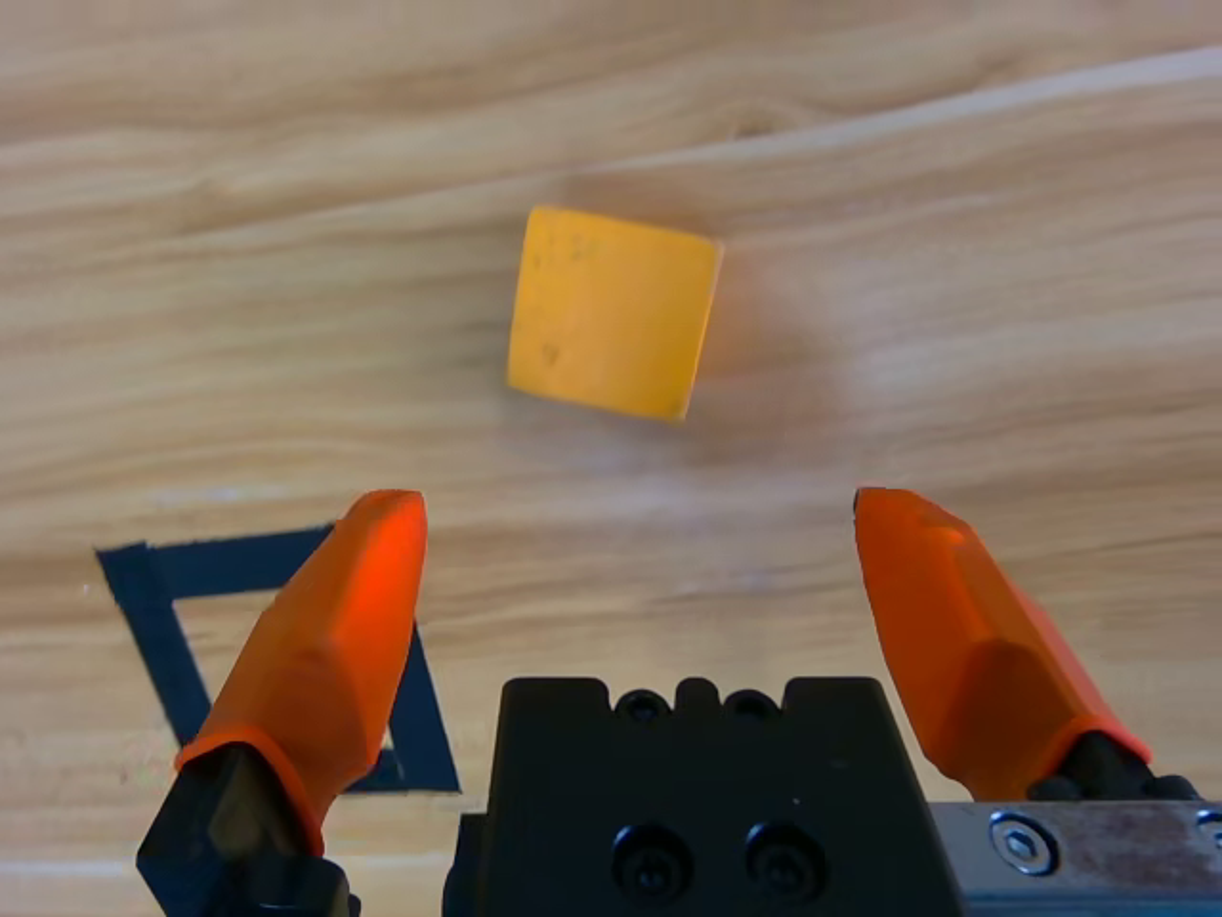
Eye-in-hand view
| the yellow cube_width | 39 mm |
